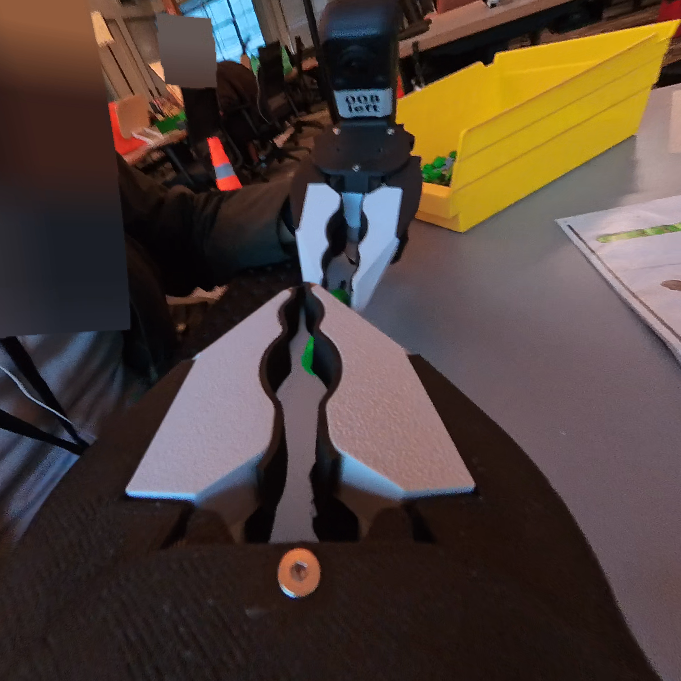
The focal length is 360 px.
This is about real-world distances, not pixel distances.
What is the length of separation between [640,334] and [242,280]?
0.327 m

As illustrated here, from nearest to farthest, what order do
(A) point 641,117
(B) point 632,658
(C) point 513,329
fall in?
(B) point 632,658 → (C) point 513,329 → (A) point 641,117

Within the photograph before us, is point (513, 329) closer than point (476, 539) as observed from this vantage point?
No

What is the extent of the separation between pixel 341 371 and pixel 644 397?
0.650ft

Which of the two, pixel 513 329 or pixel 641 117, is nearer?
pixel 513 329

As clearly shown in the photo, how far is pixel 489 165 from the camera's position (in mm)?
344

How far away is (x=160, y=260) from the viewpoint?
1.437 ft

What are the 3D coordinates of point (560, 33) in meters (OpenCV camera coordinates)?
(0.791, -1.132, 1.361)

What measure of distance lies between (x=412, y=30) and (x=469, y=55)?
348 mm

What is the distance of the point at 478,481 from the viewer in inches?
2.79

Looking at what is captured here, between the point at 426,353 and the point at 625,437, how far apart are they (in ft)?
0.372

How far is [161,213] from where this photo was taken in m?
0.415

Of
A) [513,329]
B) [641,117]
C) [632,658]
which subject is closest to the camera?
[632,658]

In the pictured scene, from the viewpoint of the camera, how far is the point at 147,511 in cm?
6.0

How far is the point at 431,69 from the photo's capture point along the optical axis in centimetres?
153.4

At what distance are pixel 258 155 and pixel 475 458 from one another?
391.6cm

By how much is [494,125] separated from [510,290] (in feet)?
0.481

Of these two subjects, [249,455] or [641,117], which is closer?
[249,455]

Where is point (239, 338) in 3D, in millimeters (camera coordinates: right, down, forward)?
(-30, -1, 101)

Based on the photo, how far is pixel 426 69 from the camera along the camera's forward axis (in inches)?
60.05

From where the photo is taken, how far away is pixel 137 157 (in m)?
2.185

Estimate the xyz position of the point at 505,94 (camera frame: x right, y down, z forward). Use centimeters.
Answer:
(23.3, -35.9, 53.6)

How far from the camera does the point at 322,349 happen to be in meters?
0.103
